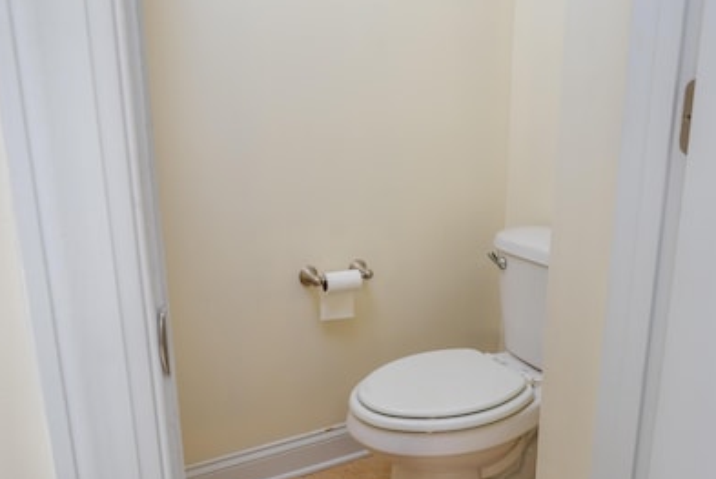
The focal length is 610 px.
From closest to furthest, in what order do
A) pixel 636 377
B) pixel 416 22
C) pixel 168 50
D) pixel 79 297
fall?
pixel 79 297 → pixel 636 377 → pixel 168 50 → pixel 416 22

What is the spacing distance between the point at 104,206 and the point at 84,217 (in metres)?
0.02

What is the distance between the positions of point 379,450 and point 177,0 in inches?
47.4

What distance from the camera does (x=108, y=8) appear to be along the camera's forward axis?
0.49 meters

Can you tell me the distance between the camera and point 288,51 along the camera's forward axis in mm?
1693

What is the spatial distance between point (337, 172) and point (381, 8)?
49cm

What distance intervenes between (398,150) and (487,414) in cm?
84

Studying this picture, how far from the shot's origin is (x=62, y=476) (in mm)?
542

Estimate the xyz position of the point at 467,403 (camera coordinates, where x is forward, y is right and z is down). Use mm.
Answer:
(1471, 266, 397)

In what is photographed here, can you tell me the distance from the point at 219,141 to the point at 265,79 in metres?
0.21

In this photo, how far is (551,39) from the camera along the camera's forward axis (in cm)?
183

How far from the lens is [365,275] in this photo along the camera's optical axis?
1859 millimetres

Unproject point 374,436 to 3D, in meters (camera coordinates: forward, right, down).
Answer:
(1.47, 0.04, 0.47)

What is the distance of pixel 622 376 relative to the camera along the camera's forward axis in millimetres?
915

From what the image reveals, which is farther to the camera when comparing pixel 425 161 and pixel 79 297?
pixel 425 161

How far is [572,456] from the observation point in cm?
108

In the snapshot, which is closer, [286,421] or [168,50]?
[168,50]

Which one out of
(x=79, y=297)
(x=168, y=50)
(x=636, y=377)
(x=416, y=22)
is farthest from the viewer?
(x=416, y=22)

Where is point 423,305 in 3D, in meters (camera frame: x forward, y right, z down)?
(2.03, 0.22, 0.22)

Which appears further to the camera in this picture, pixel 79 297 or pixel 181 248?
pixel 181 248

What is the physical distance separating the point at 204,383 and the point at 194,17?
981mm

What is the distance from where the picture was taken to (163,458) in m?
0.58

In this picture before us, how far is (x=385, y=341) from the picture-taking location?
6.55 ft
